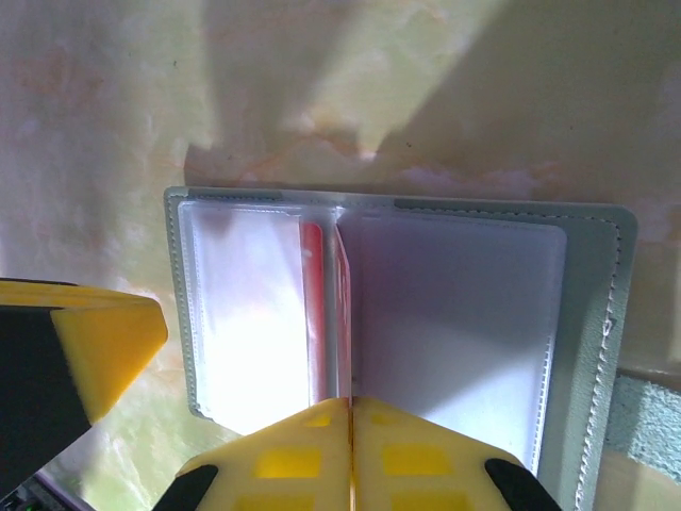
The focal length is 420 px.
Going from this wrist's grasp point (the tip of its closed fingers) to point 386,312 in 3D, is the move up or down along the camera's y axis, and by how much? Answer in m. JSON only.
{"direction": "up", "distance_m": 0.019}

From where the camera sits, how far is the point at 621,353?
100mm

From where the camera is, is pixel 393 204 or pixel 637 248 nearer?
pixel 637 248

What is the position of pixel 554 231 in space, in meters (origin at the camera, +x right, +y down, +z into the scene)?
(0.051, -0.006, 0.099)

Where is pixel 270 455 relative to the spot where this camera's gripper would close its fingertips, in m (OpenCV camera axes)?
(-0.014, -0.003, -0.023)

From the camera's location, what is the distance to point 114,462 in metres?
0.27

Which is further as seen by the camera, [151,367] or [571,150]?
[151,367]

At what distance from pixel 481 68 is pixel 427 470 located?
91mm

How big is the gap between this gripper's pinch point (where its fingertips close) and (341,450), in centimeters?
2.6

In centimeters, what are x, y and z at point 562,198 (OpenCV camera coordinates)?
(5.3, -1.4, 9.9)

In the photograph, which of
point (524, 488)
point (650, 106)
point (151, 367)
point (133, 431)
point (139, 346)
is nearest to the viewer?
point (524, 488)

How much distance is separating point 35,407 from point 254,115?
109mm

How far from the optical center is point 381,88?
0.384ft

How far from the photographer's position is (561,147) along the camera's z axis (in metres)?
0.10

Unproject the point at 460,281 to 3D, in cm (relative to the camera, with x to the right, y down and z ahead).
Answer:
(3.2, 0.7, 11.4)

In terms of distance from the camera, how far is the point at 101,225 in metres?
0.21

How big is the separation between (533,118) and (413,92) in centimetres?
3.2

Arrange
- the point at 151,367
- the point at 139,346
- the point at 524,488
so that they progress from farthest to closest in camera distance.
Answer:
1. the point at 151,367
2. the point at 139,346
3. the point at 524,488

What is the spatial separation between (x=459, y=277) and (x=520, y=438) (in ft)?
0.15

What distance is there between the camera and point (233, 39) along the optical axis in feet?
0.46

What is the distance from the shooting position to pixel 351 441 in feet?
0.23

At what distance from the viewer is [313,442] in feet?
0.23

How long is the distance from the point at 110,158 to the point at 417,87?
0.502 feet

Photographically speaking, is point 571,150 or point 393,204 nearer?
point 571,150

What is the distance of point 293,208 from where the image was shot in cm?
13.9

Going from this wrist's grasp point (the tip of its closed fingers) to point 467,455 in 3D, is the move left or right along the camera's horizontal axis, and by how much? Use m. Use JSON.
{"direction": "right", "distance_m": 0.018}

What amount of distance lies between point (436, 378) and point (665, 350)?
0.06 meters
